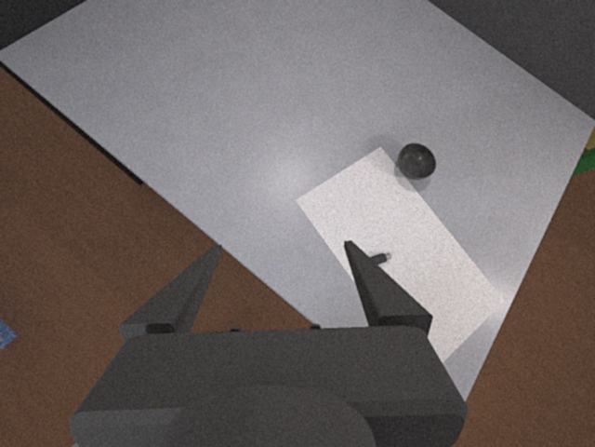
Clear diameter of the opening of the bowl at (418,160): 7.9 centimeters
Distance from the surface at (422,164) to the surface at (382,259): 24.1 centimeters
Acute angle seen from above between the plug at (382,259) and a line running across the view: 17°
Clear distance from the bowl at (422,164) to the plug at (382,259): 16.4 centimeters
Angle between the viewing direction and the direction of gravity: 17°
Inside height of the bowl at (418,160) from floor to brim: 3.1 centimeters
